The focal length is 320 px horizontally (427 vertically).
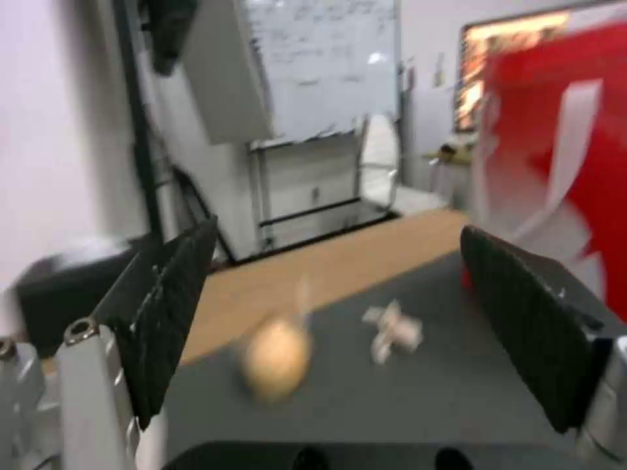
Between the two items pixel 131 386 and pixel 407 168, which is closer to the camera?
pixel 131 386

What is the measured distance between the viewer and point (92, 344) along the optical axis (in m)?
0.07

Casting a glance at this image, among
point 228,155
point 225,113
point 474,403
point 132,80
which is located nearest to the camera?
point 474,403

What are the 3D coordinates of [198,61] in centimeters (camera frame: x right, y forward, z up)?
(-60.2, 166.2, 69.2)

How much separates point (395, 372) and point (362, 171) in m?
2.21

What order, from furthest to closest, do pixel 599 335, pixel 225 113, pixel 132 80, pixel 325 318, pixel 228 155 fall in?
pixel 228 155 > pixel 225 113 > pixel 132 80 > pixel 325 318 > pixel 599 335

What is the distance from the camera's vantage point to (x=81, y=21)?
0.65 metres

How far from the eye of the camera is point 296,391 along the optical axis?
0.37m

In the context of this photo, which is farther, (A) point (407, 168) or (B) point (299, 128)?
(A) point (407, 168)

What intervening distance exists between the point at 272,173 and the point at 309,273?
2.48 m

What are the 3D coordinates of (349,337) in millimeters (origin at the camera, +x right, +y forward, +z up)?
(53, 453, -109)

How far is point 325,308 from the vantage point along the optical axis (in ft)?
1.73

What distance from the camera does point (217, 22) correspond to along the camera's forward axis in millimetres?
1502

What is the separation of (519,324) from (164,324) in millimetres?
101

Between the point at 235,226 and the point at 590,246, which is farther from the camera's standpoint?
the point at 235,226

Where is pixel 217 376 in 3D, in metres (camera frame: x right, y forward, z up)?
(-0.122, 0.408, -0.136)

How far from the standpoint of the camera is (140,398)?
0.08 metres

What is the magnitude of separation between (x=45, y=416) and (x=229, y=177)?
2930 millimetres

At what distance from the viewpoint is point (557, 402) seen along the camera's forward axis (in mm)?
78

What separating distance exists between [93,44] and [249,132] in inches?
43.11

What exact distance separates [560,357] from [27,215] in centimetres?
74.6

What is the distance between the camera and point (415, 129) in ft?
11.42

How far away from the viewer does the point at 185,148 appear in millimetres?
2679
